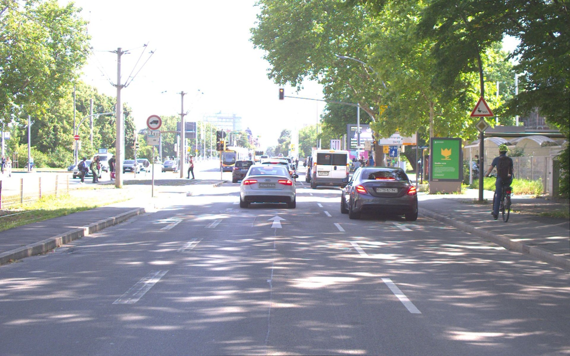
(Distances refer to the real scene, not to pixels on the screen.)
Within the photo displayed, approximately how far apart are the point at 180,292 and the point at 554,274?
6.01 m

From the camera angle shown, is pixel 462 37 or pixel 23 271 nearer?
pixel 23 271

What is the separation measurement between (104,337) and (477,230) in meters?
15.9

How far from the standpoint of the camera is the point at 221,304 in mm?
10863

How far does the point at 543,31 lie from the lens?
1311 inches

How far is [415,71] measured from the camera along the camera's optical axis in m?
45.0

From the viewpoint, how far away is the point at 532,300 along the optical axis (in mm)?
11889

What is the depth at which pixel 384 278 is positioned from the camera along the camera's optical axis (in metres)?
13.6

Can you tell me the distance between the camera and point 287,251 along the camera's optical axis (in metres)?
17.2

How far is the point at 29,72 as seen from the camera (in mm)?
74440

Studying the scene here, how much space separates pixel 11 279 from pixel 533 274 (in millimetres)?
7350

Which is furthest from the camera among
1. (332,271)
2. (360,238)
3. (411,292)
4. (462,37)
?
(462,37)

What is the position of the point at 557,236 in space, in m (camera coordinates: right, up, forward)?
(5.39, -1.22, 19.98)

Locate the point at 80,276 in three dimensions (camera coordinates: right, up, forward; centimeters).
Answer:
(-269, -135, 1351)

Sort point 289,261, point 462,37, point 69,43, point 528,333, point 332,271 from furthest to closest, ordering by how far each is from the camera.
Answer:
point 69,43, point 462,37, point 289,261, point 332,271, point 528,333

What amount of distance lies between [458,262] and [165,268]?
4.71m

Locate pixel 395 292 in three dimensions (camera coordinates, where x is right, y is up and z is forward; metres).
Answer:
(1.35, -1.40, 12.14)

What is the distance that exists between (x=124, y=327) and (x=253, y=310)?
156 centimetres

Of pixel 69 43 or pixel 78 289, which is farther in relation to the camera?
pixel 69 43

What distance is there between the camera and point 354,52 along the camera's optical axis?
220 feet

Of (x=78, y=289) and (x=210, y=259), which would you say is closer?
(x=78, y=289)

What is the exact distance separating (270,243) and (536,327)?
31.3ft

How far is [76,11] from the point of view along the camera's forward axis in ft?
251
